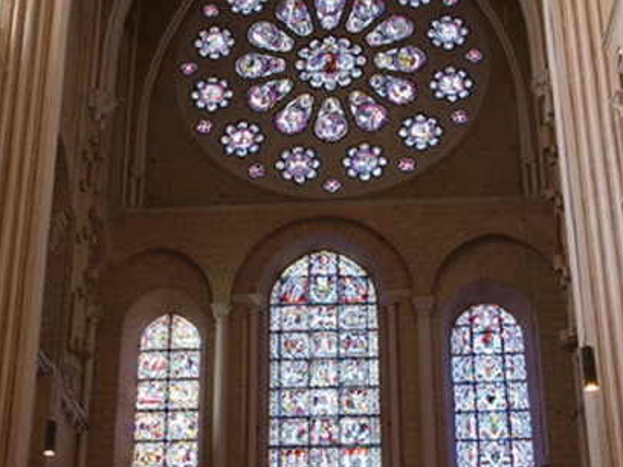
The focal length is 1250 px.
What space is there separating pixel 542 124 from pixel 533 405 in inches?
188

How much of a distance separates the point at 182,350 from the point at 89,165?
12.1ft

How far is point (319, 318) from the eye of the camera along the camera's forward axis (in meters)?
22.0

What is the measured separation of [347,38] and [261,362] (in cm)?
690

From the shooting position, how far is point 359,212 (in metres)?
22.1

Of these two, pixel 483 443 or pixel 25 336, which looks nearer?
pixel 25 336

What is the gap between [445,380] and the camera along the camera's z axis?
20.9 meters

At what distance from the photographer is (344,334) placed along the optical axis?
2179cm

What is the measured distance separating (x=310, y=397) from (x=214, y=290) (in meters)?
2.48

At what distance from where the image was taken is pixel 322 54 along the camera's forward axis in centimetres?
2437

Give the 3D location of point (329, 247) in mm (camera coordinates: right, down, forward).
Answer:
(314, 260, 22447)

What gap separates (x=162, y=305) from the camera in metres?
22.2

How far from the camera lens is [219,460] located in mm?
20300

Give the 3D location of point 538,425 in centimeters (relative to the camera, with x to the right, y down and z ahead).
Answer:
(374, 317, 2077)

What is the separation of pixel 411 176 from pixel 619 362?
9.72 m

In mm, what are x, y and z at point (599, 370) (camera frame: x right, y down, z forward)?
(3140, 1493, 13755)

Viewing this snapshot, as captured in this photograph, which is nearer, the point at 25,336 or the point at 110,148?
the point at 25,336

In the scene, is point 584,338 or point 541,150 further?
point 541,150

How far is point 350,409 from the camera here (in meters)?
21.1

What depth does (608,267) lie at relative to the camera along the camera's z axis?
46.0 ft

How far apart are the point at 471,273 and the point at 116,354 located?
623cm
